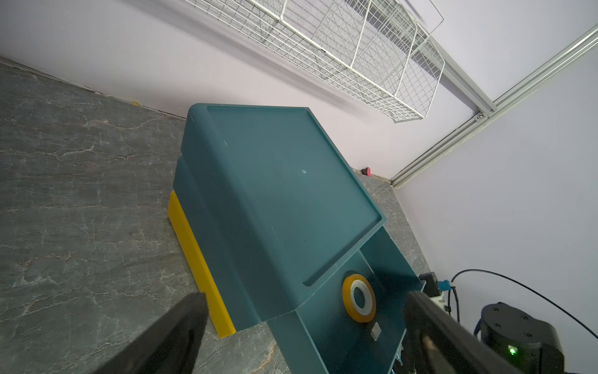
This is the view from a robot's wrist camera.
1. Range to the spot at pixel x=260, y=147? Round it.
23 centimetres
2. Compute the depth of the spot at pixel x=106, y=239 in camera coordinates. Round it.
29 centimetres
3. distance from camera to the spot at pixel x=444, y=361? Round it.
8 centimetres
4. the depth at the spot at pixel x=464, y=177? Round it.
73 centimetres
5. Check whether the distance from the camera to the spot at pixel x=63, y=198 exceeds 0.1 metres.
yes
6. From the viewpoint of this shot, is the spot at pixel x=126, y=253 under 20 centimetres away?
no
